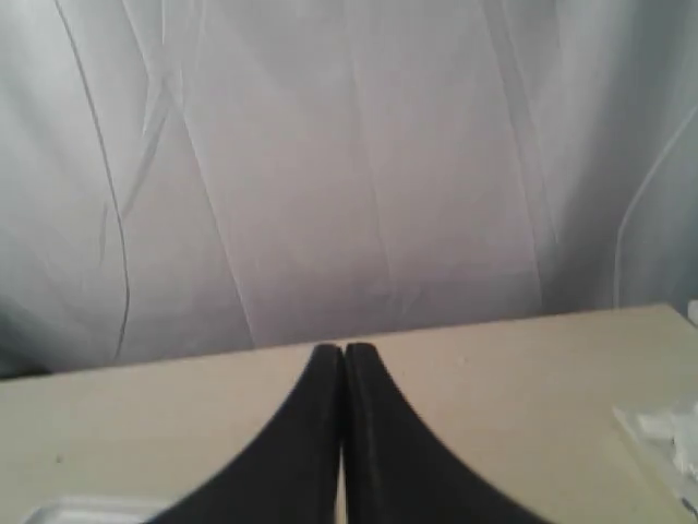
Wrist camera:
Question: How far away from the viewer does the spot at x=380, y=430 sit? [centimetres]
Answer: 8.2 centimetres

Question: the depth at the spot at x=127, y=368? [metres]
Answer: 0.771 metres

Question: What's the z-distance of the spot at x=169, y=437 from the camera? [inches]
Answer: 24.3 inches

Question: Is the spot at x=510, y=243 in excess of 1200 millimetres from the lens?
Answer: nope

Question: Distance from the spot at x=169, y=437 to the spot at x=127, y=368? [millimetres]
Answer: 195 millimetres

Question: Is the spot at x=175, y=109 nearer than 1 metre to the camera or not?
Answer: yep

